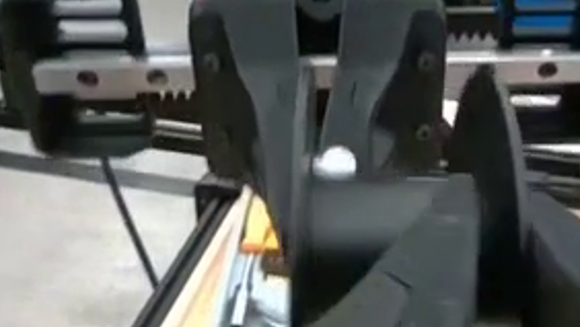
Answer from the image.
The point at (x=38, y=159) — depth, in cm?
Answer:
199.6 cm
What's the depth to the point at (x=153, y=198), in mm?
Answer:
1851 mm
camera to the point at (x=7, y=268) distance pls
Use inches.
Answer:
65.5 in
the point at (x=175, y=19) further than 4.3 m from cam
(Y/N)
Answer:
N
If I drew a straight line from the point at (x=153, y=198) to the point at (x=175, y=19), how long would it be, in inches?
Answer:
43.8 in
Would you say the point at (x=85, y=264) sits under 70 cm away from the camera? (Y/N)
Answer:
N
